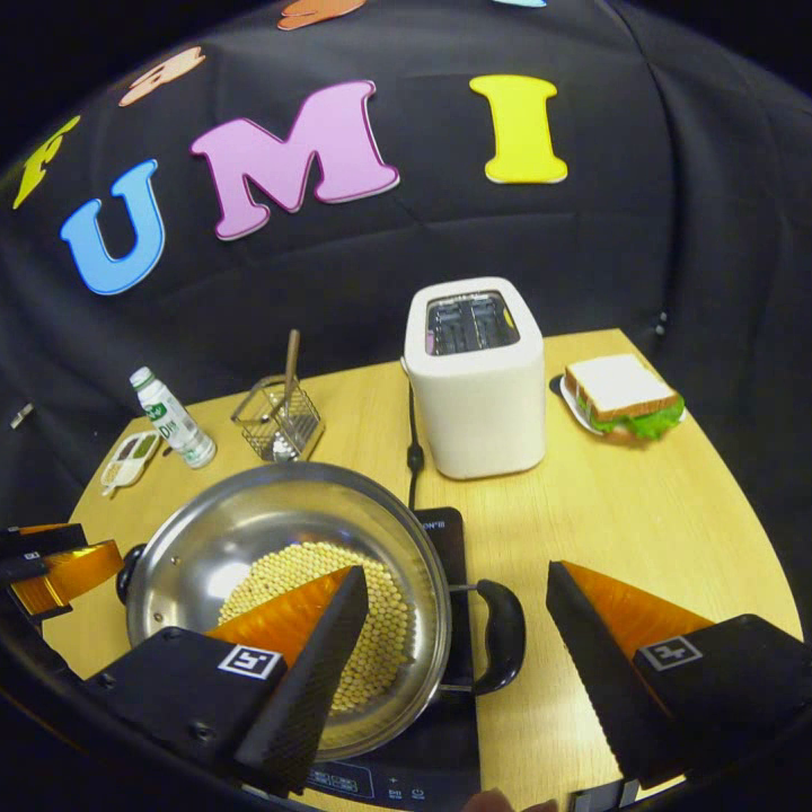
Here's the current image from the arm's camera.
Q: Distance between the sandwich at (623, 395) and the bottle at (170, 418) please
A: It's about 63.5 cm.
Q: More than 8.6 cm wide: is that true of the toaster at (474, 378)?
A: Yes
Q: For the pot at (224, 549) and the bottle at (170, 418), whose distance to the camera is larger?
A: That's the bottle.
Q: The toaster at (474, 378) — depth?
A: Maybe 29.5 cm.
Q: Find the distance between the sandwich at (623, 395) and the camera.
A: Roughly 37.4 cm.
